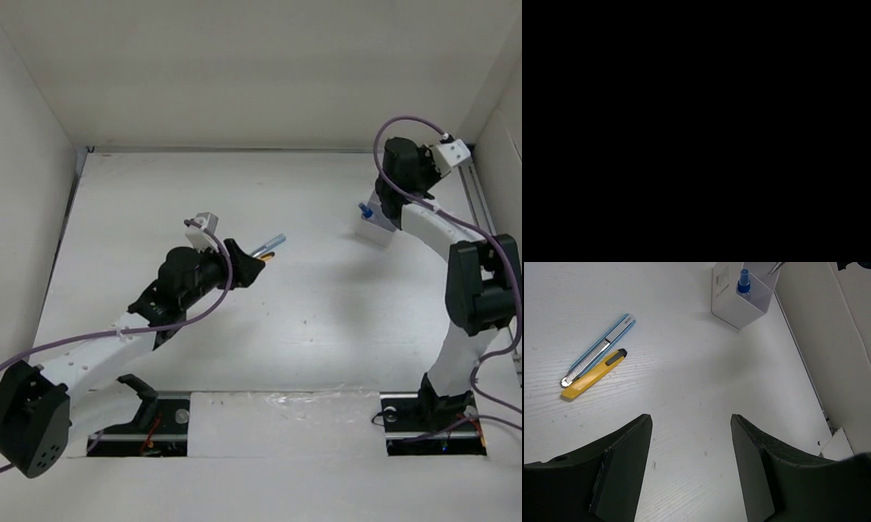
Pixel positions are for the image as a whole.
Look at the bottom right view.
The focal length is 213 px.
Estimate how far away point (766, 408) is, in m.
0.473
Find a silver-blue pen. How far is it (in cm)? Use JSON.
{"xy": [597, 350], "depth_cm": 27.8}
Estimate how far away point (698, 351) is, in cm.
39.3
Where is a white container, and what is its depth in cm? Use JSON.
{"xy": [736, 309], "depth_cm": 42.9}
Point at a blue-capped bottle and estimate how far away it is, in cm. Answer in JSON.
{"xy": [743, 280], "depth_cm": 37.6}
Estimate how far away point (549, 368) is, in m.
0.240
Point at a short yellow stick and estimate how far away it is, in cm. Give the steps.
Pixel: (593, 374)
Edge pixels: (565, 397), (625, 351)
Span in pixels = sqrt((625 - 565)^2 + (397 - 351)^2) = 76 px
Physical span: about 10.0 cm
Depth = focal length * physical span / span in pixels = 213 * 10.0 / 76 = 28.0 cm
